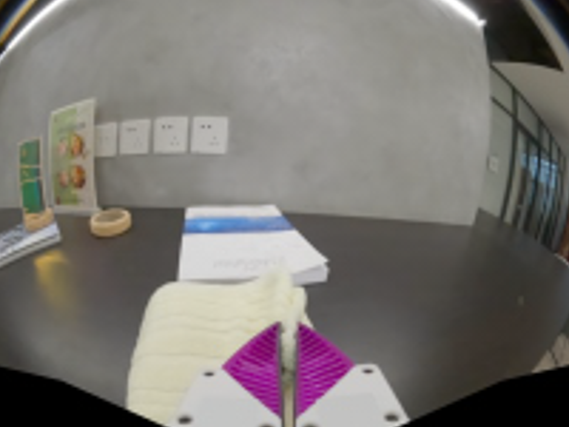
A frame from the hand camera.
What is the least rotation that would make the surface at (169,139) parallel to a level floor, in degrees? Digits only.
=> 89
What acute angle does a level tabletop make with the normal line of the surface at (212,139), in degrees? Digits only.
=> 1
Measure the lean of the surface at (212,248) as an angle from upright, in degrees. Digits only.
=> 88
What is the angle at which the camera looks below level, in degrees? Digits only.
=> 18
